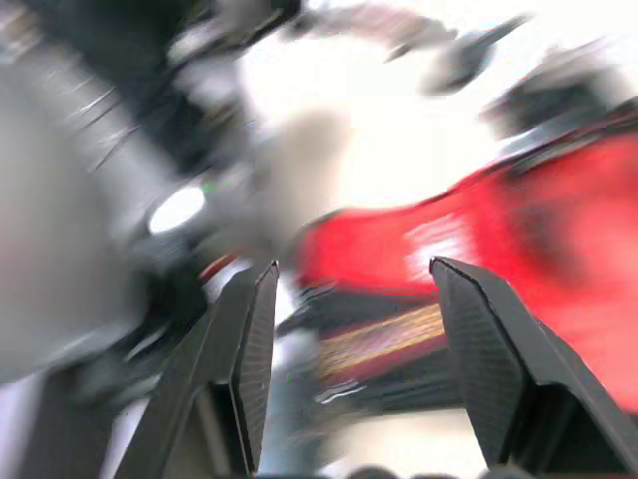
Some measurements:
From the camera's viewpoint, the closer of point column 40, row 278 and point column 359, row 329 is point column 40, row 278.
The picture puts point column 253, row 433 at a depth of 70 mm.
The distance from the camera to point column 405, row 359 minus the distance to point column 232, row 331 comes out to 148 mm.
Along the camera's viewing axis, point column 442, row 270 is 100 mm out.
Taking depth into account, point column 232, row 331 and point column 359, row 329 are 171 mm apart.
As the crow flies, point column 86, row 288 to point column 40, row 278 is 25 mm.
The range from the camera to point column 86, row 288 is 201 mm.
